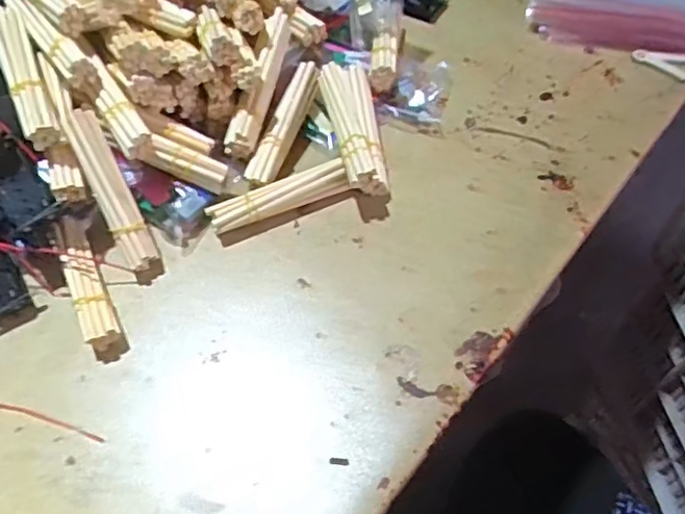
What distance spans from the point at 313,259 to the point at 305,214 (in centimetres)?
3.9

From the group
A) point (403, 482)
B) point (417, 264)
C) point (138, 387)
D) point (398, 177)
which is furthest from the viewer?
point (398, 177)

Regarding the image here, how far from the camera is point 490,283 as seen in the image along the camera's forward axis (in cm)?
39.8

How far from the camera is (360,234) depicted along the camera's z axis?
0.425 m

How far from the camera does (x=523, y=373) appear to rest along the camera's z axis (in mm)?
1021

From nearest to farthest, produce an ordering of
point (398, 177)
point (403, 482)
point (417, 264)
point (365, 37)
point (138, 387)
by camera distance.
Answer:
point (403, 482) < point (138, 387) < point (417, 264) < point (398, 177) < point (365, 37)

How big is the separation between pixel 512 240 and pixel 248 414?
200 millimetres

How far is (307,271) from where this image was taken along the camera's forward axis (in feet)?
1.342

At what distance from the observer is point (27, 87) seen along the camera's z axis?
1.267ft

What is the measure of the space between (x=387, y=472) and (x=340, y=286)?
118 mm

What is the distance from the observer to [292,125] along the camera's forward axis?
450mm

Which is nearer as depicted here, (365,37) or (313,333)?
(313,333)

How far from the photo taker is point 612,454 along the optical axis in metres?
0.806

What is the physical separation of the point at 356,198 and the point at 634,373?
475 millimetres

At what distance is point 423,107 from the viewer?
476 millimetres

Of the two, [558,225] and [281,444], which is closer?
[281,444]

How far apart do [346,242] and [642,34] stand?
0.935ft

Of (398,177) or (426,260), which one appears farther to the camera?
(398,177)

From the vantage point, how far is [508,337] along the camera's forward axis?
378mm

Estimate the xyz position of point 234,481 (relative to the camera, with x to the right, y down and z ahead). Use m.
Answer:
(-0.058, 0.121, 0.341)

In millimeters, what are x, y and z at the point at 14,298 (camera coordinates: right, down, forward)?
(-204, 26, 393)

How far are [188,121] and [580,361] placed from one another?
0.632m

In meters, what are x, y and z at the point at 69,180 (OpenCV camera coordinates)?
(-0.171, -0.048, 0.396)
